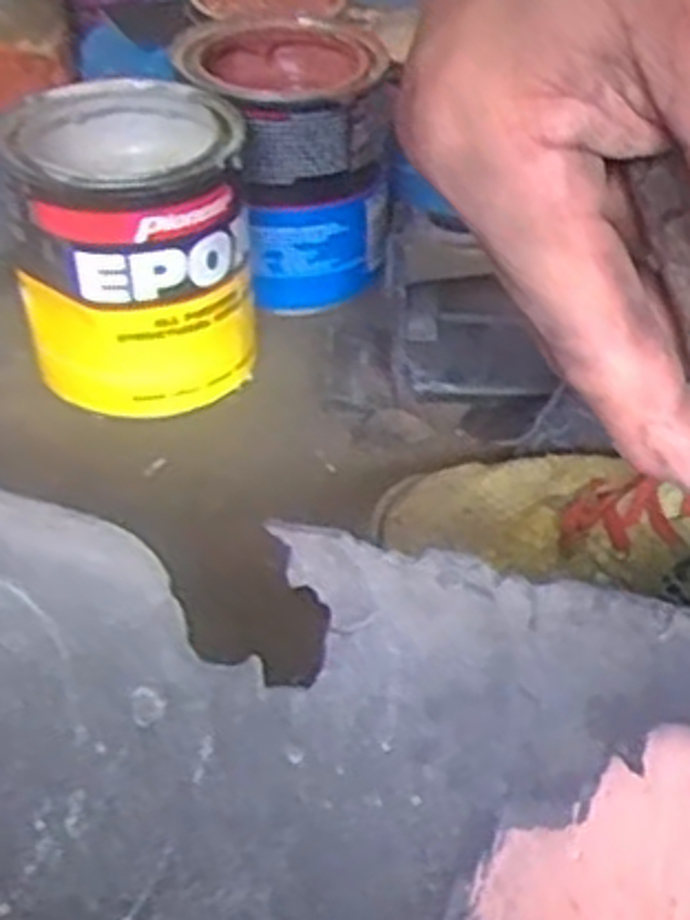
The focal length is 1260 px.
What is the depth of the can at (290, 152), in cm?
65.3
